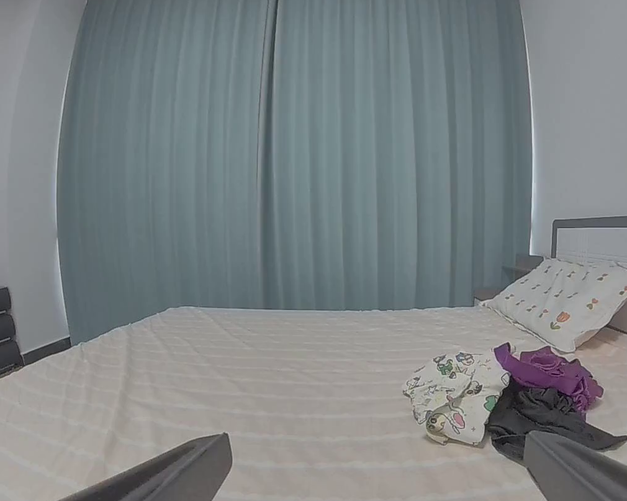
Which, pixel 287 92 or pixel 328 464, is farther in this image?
pixel 287 92

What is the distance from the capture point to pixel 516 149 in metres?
1.676

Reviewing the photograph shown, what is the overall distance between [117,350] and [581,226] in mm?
1905

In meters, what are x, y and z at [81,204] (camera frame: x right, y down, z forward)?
(-1.747, -0.364, 2.212)

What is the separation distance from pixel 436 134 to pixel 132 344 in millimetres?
1822

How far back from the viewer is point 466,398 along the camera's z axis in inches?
19.74

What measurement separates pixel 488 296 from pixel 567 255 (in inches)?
21.81

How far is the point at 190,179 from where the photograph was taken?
204.3 cm

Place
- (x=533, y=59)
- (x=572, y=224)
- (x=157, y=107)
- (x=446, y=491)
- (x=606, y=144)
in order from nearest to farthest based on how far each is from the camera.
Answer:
1. (x=446, y=491)
2. (x=606, y=144)
3. (x=572, y=224)
4. (x=533, y=59)
5. (x=157, y=107)

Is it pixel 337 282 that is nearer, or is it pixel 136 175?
pixel 337 282

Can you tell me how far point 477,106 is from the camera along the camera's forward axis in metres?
1.708

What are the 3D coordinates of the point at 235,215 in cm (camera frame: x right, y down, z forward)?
(-47.8, -21.6, 199.0)

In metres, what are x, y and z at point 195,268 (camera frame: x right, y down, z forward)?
(-0.767, 0.105, 2.070)

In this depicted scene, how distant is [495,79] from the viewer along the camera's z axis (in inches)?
65.55

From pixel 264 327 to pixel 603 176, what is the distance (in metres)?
1.548

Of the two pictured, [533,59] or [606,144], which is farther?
[533,59]

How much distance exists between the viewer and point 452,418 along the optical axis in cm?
47.7

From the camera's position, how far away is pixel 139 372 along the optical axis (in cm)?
84.5

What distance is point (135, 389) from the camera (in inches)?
29.10

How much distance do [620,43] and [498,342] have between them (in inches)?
50.54

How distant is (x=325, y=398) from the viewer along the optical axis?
685 mm

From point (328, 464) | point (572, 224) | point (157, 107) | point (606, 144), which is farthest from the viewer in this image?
point (157, 107)

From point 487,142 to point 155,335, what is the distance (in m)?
1.989
